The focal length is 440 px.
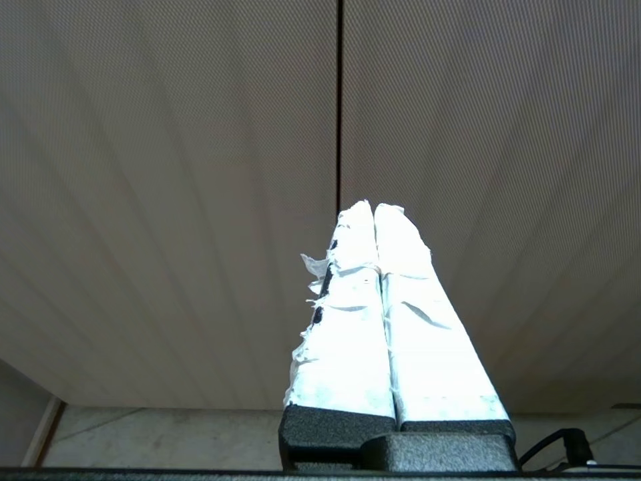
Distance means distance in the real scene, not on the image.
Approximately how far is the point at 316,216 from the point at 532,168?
15.0cm

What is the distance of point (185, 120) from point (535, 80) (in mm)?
196

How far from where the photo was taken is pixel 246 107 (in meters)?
0.251

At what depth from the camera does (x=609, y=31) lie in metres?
0.207

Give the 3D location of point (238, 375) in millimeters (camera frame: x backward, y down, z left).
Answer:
(-574, 177, 107)

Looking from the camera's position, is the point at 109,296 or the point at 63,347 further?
the point at 63,347

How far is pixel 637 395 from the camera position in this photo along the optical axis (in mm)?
660

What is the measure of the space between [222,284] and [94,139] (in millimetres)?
169

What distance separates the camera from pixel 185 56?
229 mm

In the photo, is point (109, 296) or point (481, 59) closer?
point (481, 59)

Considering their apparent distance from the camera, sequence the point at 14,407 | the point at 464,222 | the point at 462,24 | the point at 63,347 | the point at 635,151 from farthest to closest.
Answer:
the point at 14,407, the point at 63,347, the point at 464,222, the point at 635,151, the point at 462,24

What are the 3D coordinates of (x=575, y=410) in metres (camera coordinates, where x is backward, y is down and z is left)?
(-0.658, 0.265, -0.398)

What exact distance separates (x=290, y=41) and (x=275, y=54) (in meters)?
0.011

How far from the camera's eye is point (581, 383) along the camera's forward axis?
0.566m

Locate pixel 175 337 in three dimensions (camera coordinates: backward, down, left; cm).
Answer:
(-49.2, 10.9, 16.1)

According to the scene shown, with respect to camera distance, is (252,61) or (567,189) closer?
(252,61)

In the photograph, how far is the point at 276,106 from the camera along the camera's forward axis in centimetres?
24.9

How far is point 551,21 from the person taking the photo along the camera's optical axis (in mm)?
205

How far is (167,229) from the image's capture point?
0.341 meters

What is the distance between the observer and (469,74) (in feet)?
0.748

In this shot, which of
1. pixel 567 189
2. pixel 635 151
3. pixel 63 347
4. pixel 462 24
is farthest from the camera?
pixel 63 347

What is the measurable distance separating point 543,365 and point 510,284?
0.697 feet

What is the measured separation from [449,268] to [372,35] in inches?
8.39
